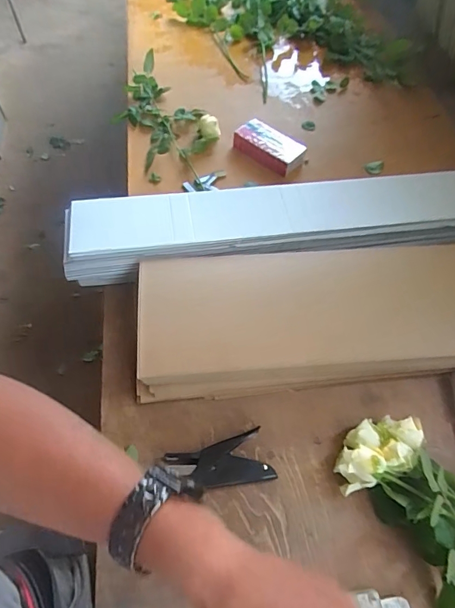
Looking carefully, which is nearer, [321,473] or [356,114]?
[321,473]

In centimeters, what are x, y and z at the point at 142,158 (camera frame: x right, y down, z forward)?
(-18.9, -32.3, 93.4)

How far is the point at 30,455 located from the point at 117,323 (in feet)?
1.509

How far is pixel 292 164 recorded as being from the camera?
899 millimetres

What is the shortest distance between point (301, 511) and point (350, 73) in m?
1.098

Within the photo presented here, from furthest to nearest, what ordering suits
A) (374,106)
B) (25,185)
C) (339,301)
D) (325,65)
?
1. (25,185)
2. (325,65)
3. (374,106)
4. (339,301)

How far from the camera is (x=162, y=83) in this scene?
1078 mm

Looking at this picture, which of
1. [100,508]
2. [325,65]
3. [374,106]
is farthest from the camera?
[325,65]

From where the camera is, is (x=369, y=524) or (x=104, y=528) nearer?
(x=104, y=528)

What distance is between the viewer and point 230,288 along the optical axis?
0.687 meters

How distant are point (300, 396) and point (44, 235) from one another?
4.836ft

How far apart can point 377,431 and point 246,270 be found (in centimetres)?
32.1

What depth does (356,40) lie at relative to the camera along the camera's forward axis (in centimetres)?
117.4

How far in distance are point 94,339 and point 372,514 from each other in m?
1.138

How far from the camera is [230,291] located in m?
0.686

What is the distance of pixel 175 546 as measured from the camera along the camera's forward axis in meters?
0.230

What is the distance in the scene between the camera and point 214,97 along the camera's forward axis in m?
1.054

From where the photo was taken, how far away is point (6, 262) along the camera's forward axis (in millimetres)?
1649

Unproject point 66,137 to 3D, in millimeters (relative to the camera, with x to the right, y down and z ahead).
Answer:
(-777, -796, 2024)

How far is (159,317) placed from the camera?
26.59 inches

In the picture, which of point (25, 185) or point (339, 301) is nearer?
point (339, 301)

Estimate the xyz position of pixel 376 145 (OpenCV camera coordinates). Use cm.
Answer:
(34.4, -36.4, 95.3)

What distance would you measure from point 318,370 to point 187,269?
10.67 inches
